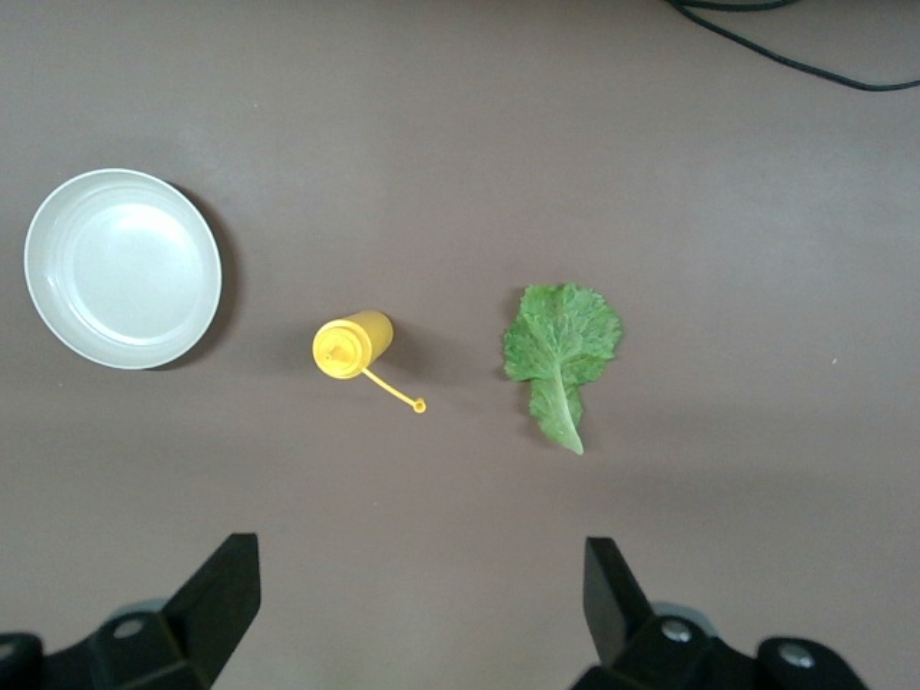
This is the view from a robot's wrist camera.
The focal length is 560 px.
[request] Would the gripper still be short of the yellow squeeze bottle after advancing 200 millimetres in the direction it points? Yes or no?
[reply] yes
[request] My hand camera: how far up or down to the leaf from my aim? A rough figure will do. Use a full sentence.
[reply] Aligning the fingers with the leaf, as seen in the wrist camera, takes a vertical move of 27 millimetres up.
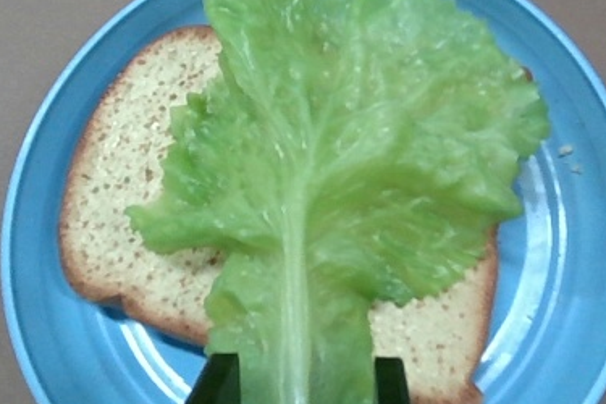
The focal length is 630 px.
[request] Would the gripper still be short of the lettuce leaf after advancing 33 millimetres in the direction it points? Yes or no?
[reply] no
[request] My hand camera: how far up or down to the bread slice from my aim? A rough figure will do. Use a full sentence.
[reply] Aligning the fingers with the bread slice, as seen in the wrist camera, takes a vertical move of 9 millimetres up.
